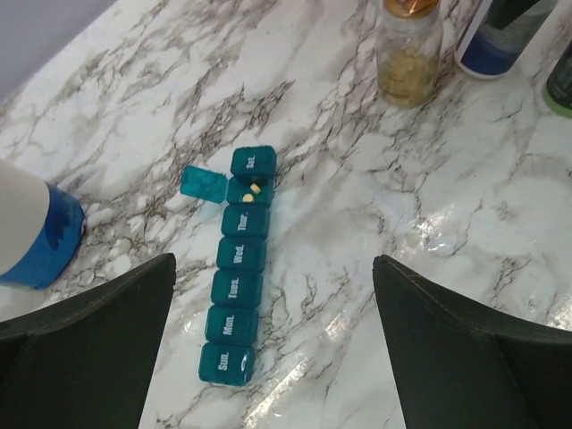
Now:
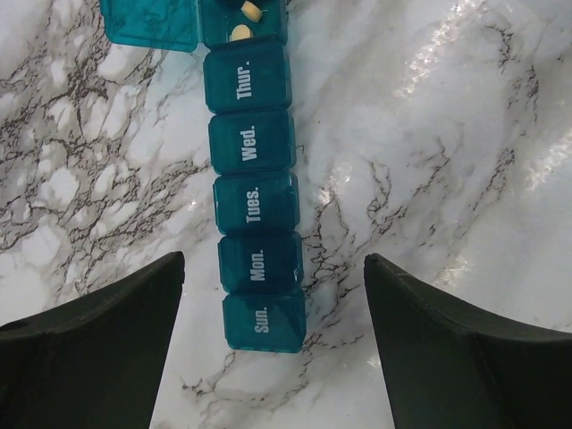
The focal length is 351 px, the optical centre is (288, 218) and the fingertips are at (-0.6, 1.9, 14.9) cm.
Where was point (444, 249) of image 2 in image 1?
[343, 334]
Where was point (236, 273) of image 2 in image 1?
[215, 328]
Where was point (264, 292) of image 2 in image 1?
[229, 343]
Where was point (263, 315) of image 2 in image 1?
[225, 357]
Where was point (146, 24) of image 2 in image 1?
[198, 185]
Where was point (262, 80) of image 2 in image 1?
[252, 223]
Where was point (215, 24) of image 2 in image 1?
[235, 191]
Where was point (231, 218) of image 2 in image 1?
[220, 294]
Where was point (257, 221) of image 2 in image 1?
[234, 297]
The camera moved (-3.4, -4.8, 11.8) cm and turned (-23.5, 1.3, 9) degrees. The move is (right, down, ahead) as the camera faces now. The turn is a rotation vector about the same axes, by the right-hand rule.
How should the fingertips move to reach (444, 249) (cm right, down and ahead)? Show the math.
In image 1: (343, 334)
Lens distortion: small
With the camera's turn undone = (343, 334) rotated by (23.5, -1.3, -9) degrees = (338, 178)
Disparity in x = 338 - 444 = -106 px
Pixels from centre = 338 - 288 = 50 px
Depth = (focal length · move right - pixels from centre · move ahead) / disparity = (351 · (-3.4) - 50 · 11.8) / (-106) = (-1193.4 - 590) / (-106) = -1783.4 / (-106) = 16.8 cm
Right of the camera = (x - centre x) · depth / focal length = (444 - 288) · 16.8 / 351 = 7.5 cm
Down from the camera = (y - centre y) · depth / focal length = (249 - 218) · 16.8 / 351 = 1.5 cm
From the fingertips = (right, down, depth) - fingertips = (7.5, 1.5, 16.8) - (-0.6, 1.9, 14.9) = (8.1, -0.4, 1.9) cm
Between the fingers? no
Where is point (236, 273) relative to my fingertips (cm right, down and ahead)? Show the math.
In image 1: (215, 328)
Lens distortion: small
With the camera's turn undone = (215, 328) rotated by (23.5, -1.3, -9) degrees = (216, 191)
Disparity in y = 191 - 273 = -82 px
Pixels from centre = 191 - 218 = -27 px
Depth = (focal length · move down - pixels from centre · move ahead) / disparity = (351 · (-4.8) - (-27) · 11.8) / (-82) = (-1684.8 - (-318.6)) / (-82) = -1366.2 / (-82) = 16.7 cm
Right of the camera = (x - centre x) · depth / focal length = (236 - 288) · 16.7 / 351 = -2.5 cm
Down from the camera = (y - centre y) · depth / focal length = (273 - 218) · 16.7 / 351 = 2.6 cm
From the fingertips = (right, down, depth) - fingertips = (-2.5, 2.6, 16.7) - (-0.6, 1.9, 14.9) = (-1.9, 0.7, 1.8) cm
Between the fingers? maybe
